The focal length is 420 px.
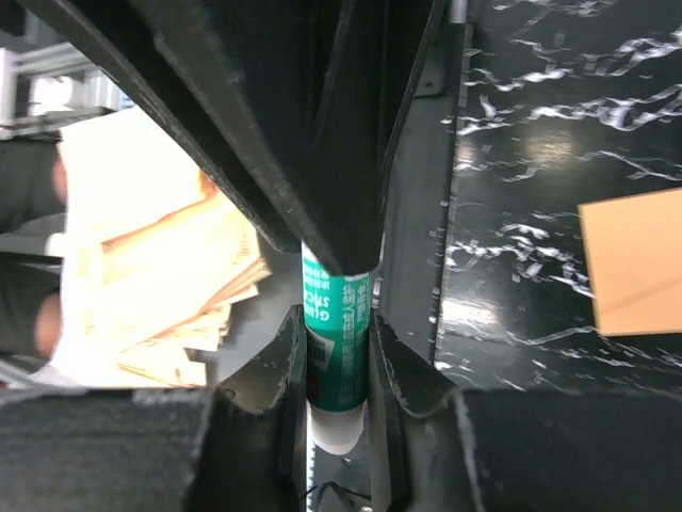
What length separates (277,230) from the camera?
4.26 inches

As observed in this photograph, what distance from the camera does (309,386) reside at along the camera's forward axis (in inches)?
3.46

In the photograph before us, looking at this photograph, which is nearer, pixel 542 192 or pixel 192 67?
pixel 192 67

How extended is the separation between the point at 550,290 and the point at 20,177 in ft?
2.716

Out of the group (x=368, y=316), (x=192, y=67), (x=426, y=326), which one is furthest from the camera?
(x=426, y=326)

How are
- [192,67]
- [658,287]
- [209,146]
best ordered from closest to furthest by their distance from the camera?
[192,67]
[209,146]
[658,287]

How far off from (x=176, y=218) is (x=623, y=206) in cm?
47.8

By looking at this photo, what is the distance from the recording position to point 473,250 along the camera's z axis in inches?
15.48

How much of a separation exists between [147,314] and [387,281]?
0.311 meters

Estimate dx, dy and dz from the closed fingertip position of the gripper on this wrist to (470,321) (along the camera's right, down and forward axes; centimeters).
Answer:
(12.0, 3.8, 24.4)

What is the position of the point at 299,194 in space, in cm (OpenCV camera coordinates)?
(-0.9, -1.2, 7.9)

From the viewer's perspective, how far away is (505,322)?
14.92 inches

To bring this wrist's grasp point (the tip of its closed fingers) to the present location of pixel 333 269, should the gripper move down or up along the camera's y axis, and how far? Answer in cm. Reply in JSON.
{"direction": "up", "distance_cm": 1.7}

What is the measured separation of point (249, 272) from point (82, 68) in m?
0.487

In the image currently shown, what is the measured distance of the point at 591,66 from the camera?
13.93 inches

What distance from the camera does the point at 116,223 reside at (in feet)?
1.774

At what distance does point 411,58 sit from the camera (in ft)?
0.285

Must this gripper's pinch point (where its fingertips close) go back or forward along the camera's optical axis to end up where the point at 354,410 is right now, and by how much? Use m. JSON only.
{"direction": "back", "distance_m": 0.026}

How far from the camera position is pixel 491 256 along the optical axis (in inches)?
15.20

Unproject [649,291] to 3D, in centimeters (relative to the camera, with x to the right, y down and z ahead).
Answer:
(24.4, 2.5, 33.1)

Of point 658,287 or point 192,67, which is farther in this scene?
point 658,287

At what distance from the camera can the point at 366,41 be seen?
0.275 feet

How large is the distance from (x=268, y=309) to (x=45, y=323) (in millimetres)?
493

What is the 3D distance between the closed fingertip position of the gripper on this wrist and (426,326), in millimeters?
277

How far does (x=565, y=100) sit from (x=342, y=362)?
1.167ft

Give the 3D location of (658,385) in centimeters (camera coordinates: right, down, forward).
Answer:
(24.9, 9.9, 32.8)
